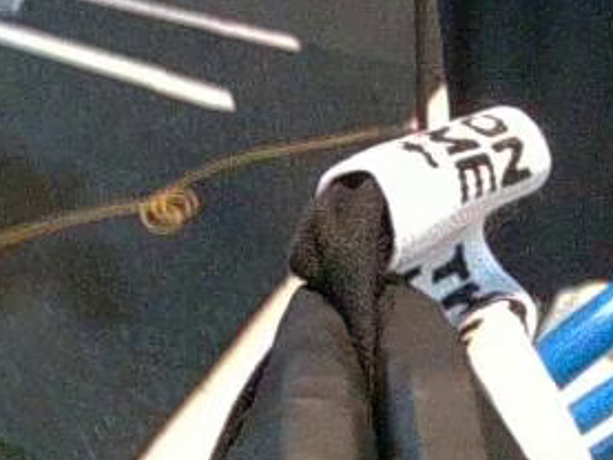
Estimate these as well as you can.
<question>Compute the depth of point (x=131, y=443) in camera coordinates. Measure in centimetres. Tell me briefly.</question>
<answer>The camera is separated from point (x=131, y=443) by 101.9 cm.</answer>
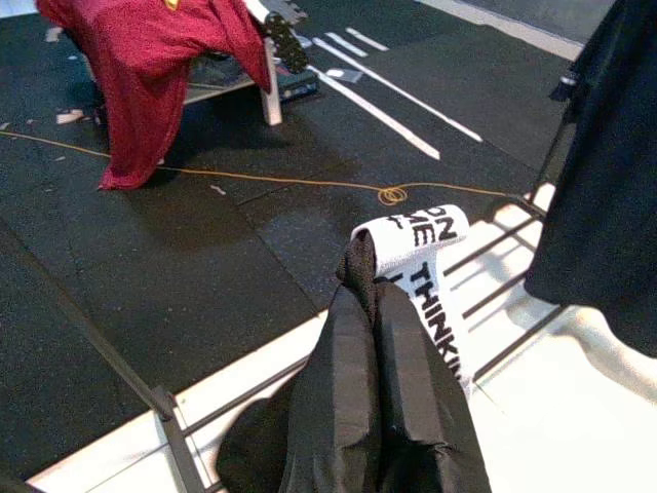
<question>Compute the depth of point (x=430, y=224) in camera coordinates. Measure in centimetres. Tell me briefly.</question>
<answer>The camera is separated from point (x=430, y=224) by 13.3 cm.</answer>
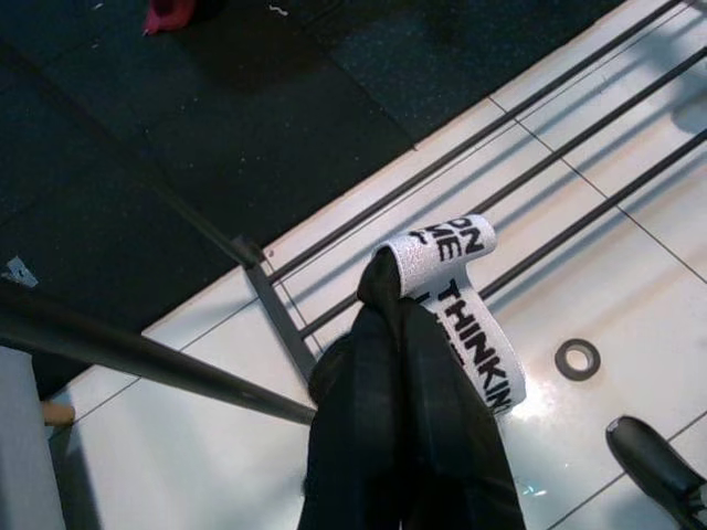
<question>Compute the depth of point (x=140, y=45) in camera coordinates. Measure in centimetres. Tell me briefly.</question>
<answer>The camera is separated from point (x=140, y=45) by 113.1 cm.</answer>
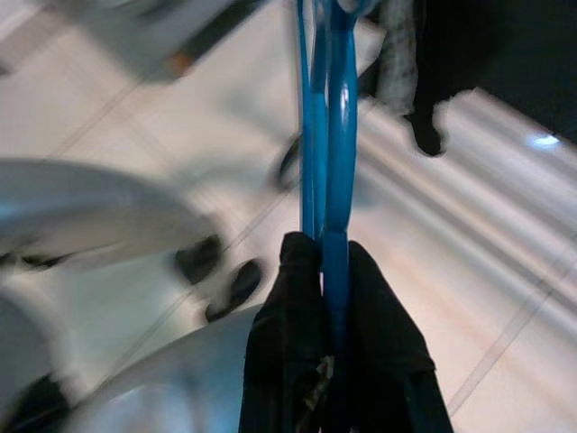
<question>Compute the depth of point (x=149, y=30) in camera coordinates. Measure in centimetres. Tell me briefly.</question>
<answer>The camera is separated from point (x=149, y=30) by 82.2 cm.</answer>
